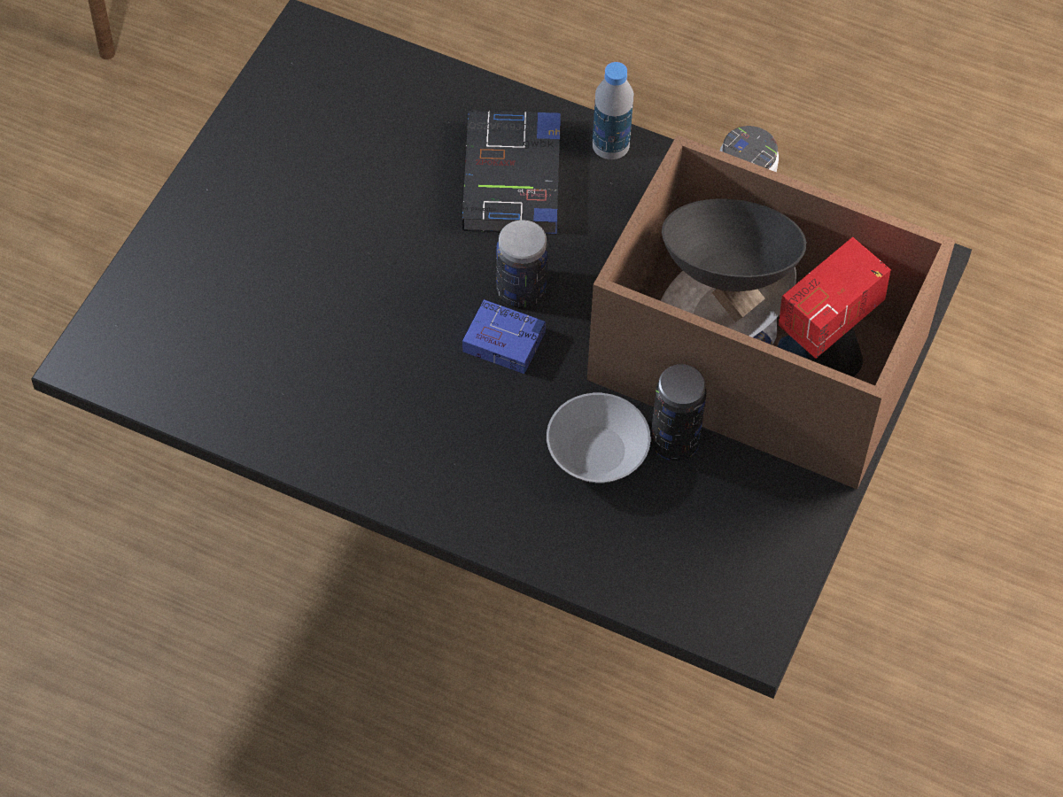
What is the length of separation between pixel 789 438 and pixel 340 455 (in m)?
0.574

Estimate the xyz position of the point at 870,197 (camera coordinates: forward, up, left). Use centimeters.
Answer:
(412.1, 34.9, -58.9)

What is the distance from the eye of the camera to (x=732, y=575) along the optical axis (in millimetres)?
2959

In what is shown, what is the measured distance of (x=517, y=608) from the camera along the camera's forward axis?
3.688 metres

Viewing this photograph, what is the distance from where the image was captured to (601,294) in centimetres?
293.1

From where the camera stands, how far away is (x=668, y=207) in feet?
10.190

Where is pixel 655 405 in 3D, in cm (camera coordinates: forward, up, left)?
(296.9, -0.8, -15.6)

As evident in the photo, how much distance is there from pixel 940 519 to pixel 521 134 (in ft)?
3.292

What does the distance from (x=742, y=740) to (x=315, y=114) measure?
44.64 inches

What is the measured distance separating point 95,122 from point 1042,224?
166.5cm

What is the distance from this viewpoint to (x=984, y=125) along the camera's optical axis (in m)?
4.210

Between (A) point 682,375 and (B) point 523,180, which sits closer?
(A) point 682,375

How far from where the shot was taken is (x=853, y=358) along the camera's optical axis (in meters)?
2.999

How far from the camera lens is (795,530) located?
2.995 metres

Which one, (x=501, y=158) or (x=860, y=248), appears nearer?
(x=860, y=248)

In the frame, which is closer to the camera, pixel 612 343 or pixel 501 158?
pixel 612 343

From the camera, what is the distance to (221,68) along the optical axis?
13.947 feet
